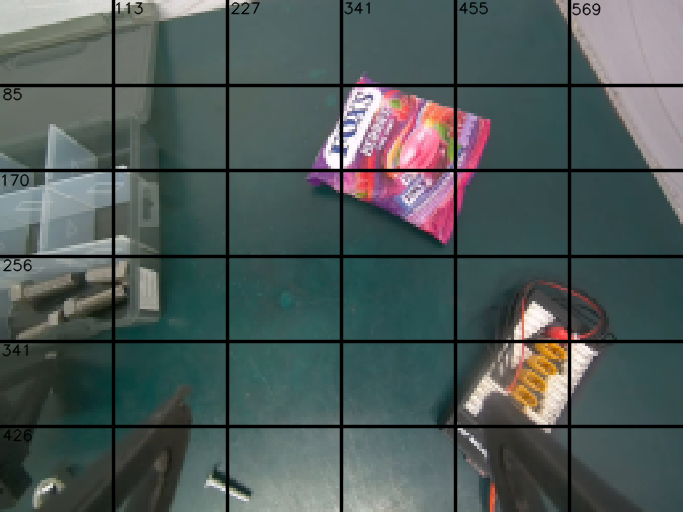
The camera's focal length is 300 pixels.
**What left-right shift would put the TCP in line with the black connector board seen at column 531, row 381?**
Right by 15.6cm.

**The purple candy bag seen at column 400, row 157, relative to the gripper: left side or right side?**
Right.

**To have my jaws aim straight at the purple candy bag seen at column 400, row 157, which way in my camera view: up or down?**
Up.

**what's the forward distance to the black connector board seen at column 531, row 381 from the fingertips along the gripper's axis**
About 10.1cm.

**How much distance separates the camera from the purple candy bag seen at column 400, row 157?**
About 28.9cm.

